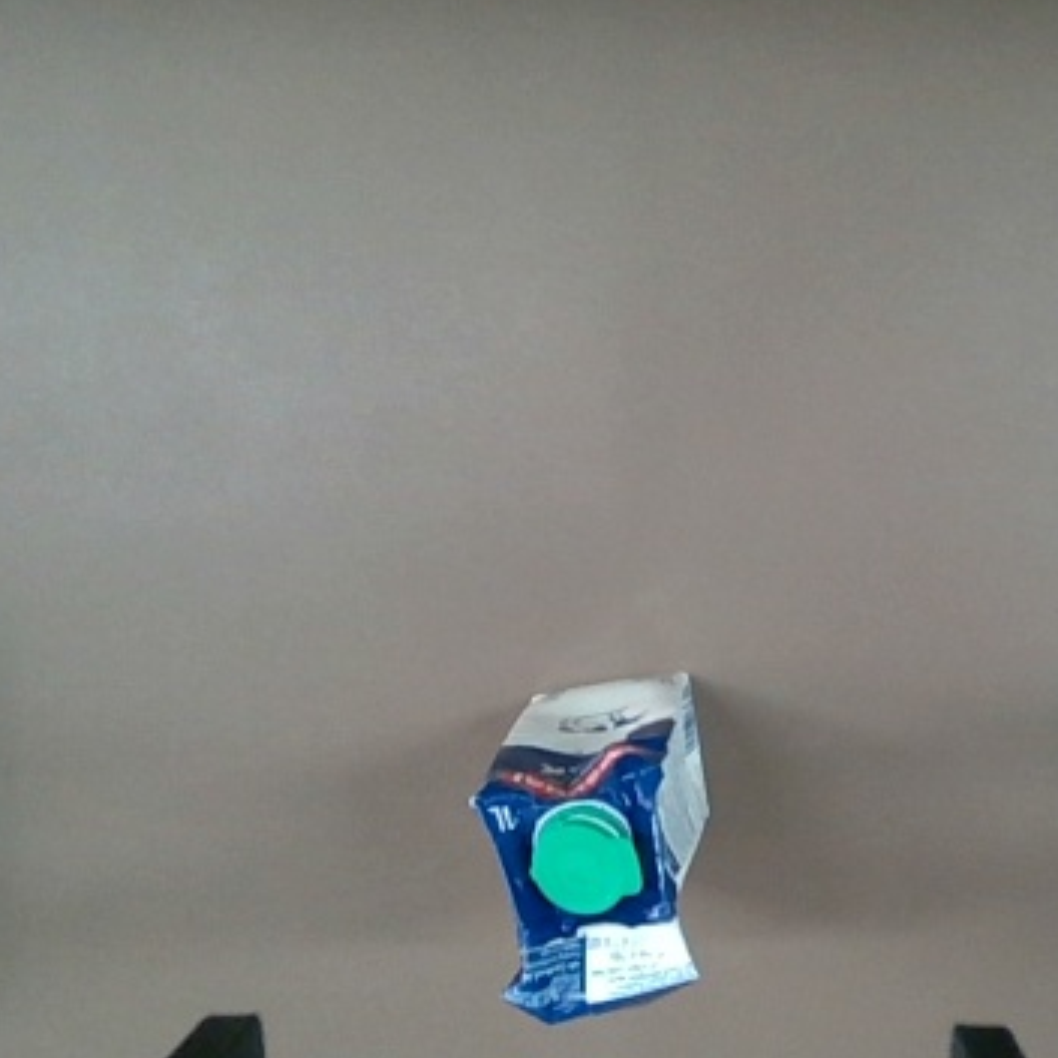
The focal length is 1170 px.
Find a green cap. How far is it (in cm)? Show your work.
Pixel: (584, 864)
Edges: (565, 804), (598, 913)
Span in pixels = √((598 − 565)² + (913 − 804)²) = 114 px
Real span ≈ 3.5 cm
Depth = focal length × real span ÷ span in pixels = 1170 × 3.5 ÷ 114 = 35.9 cm
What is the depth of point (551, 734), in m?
0.461
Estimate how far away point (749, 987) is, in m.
0.563
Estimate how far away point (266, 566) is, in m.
0.543
